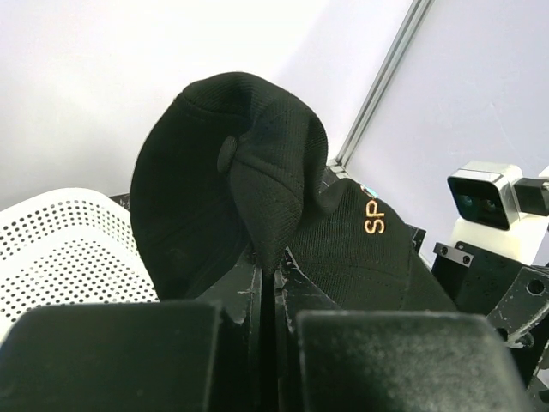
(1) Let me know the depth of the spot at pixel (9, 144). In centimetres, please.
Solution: about 50.6 cm
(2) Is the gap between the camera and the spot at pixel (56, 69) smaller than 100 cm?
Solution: yep
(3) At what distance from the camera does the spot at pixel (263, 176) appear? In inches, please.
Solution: about 4.4 in
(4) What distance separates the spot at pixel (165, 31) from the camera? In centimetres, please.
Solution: about 50.6 cm
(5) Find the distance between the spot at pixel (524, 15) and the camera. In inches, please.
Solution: about 23.4 in
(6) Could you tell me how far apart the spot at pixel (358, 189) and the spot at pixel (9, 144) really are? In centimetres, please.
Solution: about 57.0 cm
